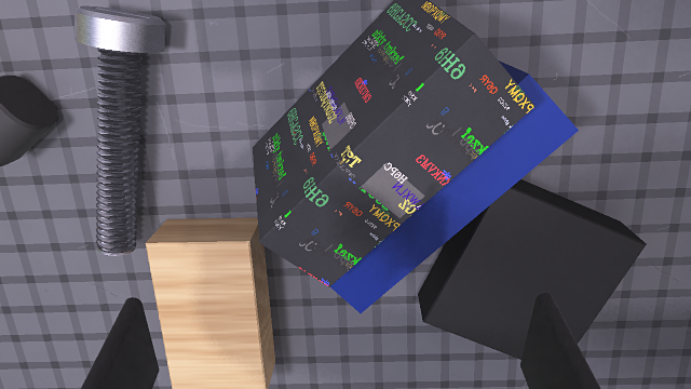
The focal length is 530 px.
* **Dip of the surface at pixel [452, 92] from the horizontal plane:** 18 degrees
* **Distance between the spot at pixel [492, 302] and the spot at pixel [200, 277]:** 6 in
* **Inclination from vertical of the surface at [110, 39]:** 79 degrees
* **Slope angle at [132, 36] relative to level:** 37 degrees
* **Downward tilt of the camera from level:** 70 degrees
